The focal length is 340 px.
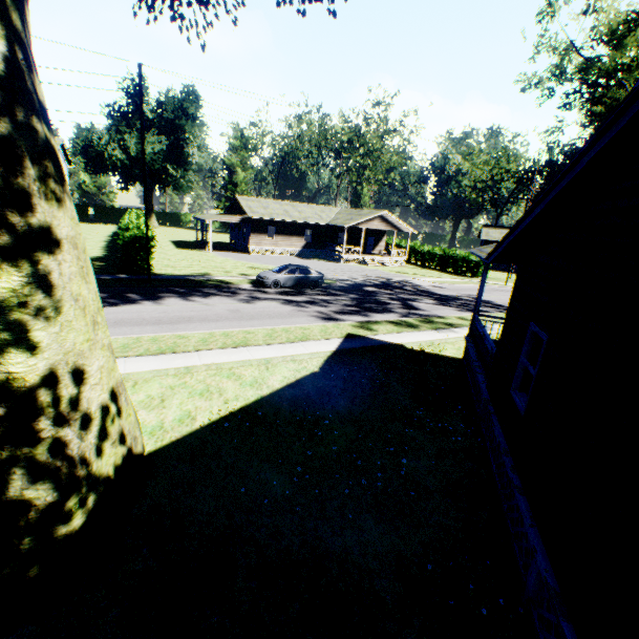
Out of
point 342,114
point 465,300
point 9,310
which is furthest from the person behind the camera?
point 342,114

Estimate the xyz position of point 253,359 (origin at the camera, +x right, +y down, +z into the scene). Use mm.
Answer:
(-2322, 1409, 11922)

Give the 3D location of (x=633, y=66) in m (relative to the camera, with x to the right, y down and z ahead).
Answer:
(15.01, -12.08, 15.96)

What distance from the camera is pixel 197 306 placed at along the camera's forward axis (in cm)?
1770

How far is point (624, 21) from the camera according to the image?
57.0ft

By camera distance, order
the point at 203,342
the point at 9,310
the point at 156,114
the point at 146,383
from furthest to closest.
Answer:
the point at 156,114, the point at 203,342, the point at 146,383, the point at 9,310

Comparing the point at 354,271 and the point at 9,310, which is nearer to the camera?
the point at 9,310

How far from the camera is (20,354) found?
4.34 metres

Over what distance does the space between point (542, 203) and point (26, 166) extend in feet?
25.3

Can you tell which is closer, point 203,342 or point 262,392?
point 262,392

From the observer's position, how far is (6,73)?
399cm

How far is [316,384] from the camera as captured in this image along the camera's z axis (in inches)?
426

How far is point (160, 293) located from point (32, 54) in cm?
1613

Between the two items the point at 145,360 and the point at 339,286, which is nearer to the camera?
the point at 145,360

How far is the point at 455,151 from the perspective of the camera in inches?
3129

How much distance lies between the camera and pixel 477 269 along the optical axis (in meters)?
39.9

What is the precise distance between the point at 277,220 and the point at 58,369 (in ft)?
126

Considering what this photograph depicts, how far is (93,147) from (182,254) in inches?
1509

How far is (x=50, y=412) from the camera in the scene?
4688 mm

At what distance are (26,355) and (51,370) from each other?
1.32 ft

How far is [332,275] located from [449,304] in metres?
11.6

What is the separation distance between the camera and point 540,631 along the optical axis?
4540 millimetres

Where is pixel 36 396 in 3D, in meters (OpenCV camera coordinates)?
(-3.78, 1.02, 4.50)
